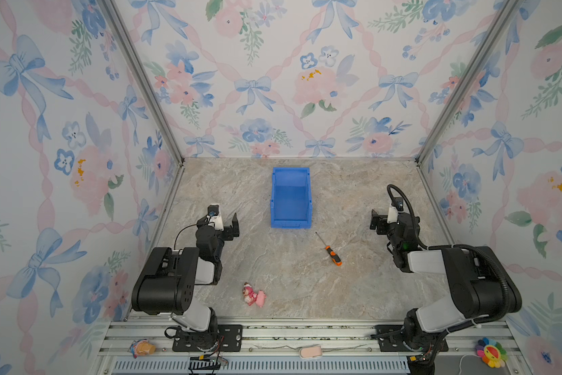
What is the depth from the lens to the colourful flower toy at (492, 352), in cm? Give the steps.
Physical size ≈ 7.1 cm
Edge pixels: (483, 361), (500, 342)
Apparent size = sqrt((500 - 483)^2 + (361 - 342)^2) = 25 px
Focal length ≈ 250 px
Distance from the camera = focal length * physical size / apparent size = 250 * 7.1 / 25 = 71.0 cm
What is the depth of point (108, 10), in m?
0.744
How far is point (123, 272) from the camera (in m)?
0.842
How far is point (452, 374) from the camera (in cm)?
71.0
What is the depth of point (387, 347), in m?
0.736
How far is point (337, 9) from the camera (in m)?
0.786
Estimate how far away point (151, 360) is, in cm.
72.3
